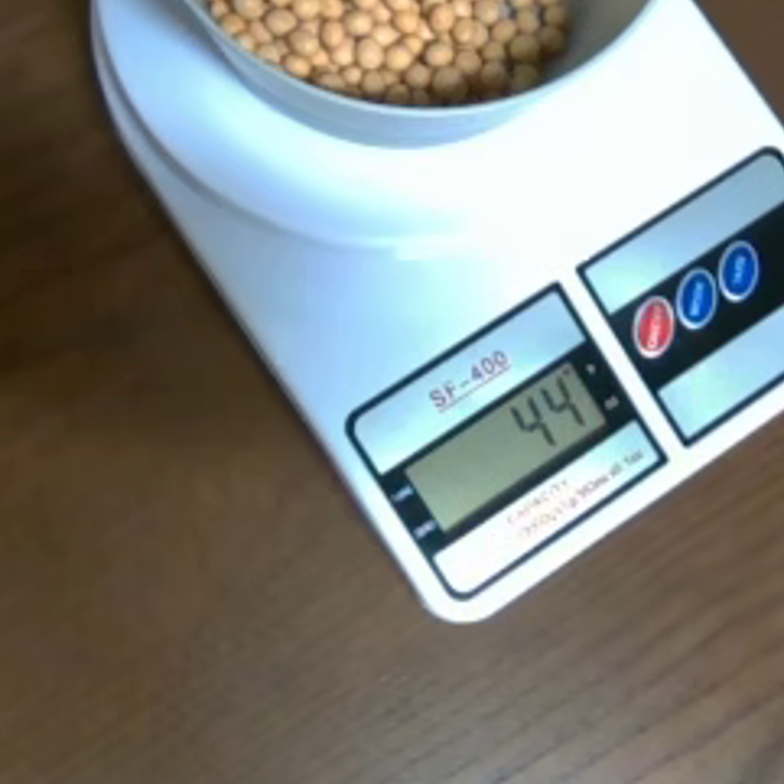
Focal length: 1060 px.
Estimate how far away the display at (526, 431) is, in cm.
27.7
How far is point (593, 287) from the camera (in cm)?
27.5
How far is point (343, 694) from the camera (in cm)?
27.4
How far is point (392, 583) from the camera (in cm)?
28.0
